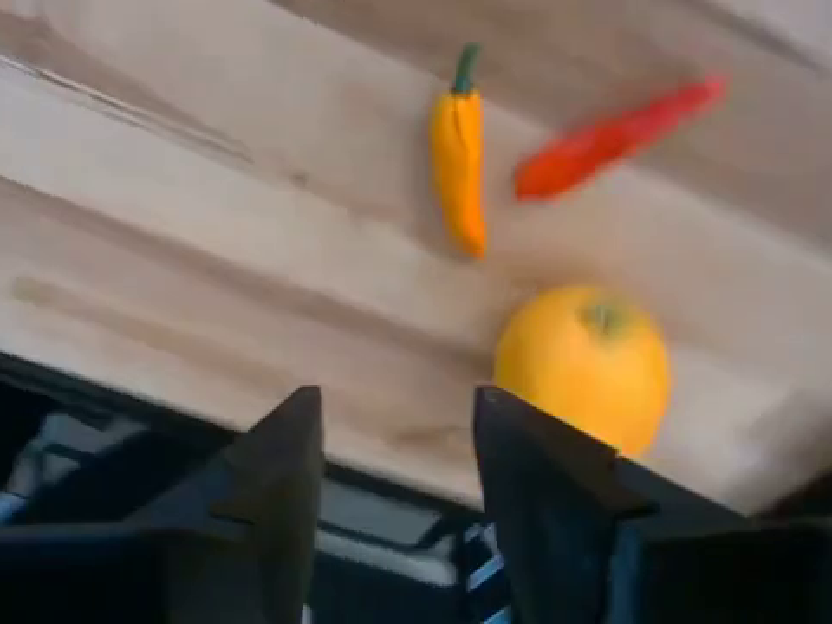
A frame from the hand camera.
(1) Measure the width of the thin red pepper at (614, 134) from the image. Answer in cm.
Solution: I'd say 1.3cm.
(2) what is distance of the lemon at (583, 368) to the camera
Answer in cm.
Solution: It's roughly 16.9cm from the lens.
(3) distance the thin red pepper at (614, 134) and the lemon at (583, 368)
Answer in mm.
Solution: My estimate is 68mm.
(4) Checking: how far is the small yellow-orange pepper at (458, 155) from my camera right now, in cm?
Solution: Estimated at 16.0cm.
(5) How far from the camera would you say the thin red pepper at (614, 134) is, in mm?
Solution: Approximately 154mm.
